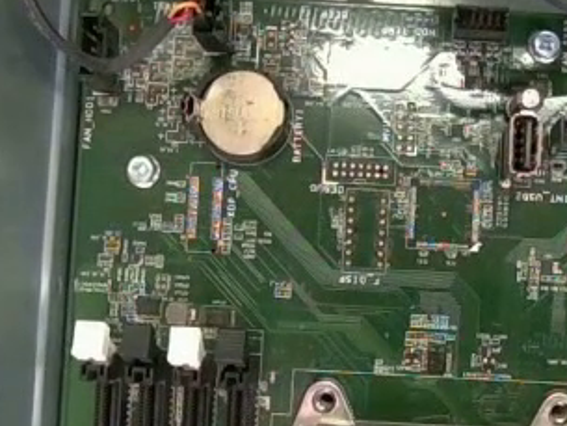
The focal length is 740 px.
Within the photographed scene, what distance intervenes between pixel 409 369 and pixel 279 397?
31 millimetres

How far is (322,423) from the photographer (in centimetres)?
16.9

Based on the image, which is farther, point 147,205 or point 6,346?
point 147,205

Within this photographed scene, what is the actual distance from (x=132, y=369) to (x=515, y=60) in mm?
114

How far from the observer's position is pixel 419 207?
6.87 inches

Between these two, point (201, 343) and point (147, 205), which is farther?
point (147, 205)

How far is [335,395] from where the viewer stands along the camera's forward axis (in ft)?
0.561

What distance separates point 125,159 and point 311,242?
0.160 ft

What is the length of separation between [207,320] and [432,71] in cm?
8.0

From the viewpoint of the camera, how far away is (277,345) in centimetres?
17.5

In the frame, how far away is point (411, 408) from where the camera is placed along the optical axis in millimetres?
169

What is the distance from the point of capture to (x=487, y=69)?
6.96 inches

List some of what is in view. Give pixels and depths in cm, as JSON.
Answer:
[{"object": "motherboard", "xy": [424, 302], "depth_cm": 17.2}]

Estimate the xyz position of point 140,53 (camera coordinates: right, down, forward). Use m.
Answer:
(-0.030, -0.034, 0.172)

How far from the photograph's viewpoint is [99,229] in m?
0.185

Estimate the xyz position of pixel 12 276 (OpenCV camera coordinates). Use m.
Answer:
(-0.057, 0.014, 0.166)

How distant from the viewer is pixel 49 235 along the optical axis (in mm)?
180
